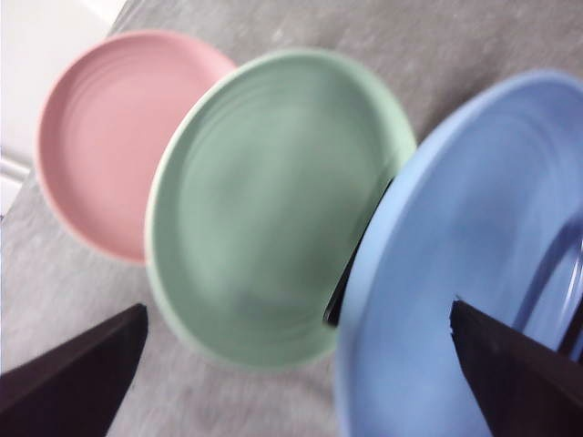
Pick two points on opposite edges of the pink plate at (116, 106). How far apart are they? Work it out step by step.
Actual span ≈ 18.1 cm
Edges: (72, 230), (165, 31)
Apparent span = √((165 - 72)² + (230 - 31)²) = 220 px
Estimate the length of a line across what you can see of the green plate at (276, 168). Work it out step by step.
Actual span ≈ 18.6 cm
Edges: (207, 350), (329, 52)
Apparent span = √((329 - 207)² + (350 - 52)²) = 322 px
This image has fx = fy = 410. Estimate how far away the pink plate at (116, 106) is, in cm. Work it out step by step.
Distance from the camera = focal length · actual span / apparent span = 410 · 18.1 / 220 = 33.7 cm
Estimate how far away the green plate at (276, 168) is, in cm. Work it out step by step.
Distance from the camera = focal length · actual span / apparent span = 410 · 18.6 / 322 = 23.7 cm
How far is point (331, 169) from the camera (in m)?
0.28
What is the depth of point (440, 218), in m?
0.17
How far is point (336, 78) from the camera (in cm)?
25.4
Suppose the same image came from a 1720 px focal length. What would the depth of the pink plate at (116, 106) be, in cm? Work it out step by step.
Distance from the camera = focal length · actual span / apparent span = 1720 · 18.1 / 220 = 141.5 cm
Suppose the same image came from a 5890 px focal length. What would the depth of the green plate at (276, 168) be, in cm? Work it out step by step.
Distance from the camera = focal length · actual span / apparent span = 5890 · 18.6 / 322 = 340.2 cm
